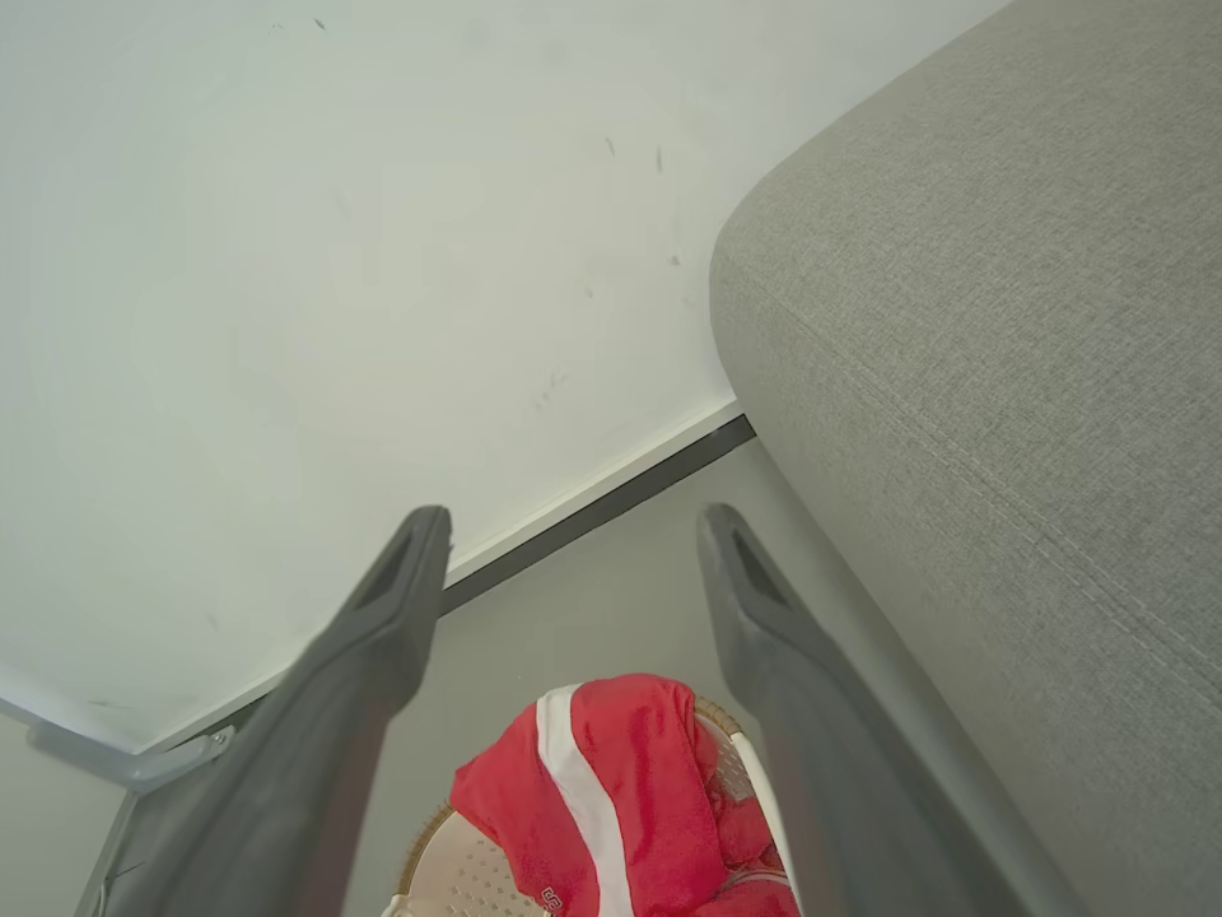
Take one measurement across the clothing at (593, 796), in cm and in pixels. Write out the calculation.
True span: about 21.5 cm
Opposite edges: (452, 796), (728, 796)
Span in pixels = 728 - 452 = 276 px
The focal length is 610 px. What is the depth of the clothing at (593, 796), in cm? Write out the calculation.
Distance = focal length * true span / span in pixels = 610 * 21.5 / 276 = 47.5 cm
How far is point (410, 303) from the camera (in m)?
0.616
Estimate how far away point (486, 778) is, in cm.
48.0
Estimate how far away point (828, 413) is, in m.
0.327
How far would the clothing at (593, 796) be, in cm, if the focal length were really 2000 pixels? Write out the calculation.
Distance = focal length * true span / span in pixels = 2000 * 21.5 / 276 = 155.8 cm
